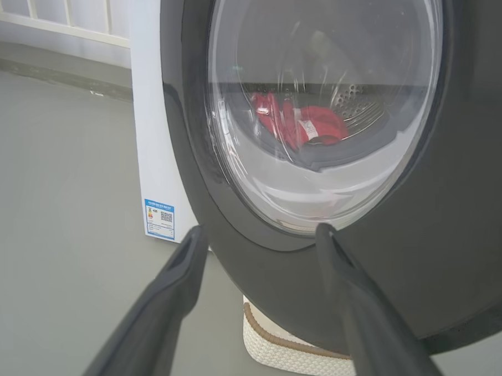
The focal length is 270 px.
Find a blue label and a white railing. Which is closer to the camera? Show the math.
Blue label: pixel (160, 219), depth: about 60.7 cm
White railing: pixel (46, 17), depth: about 101.2 cm
Depths: 60.7 < 101.2
Closer: blue label
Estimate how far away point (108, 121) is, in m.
0.94
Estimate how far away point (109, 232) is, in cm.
60.6
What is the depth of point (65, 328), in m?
0.44
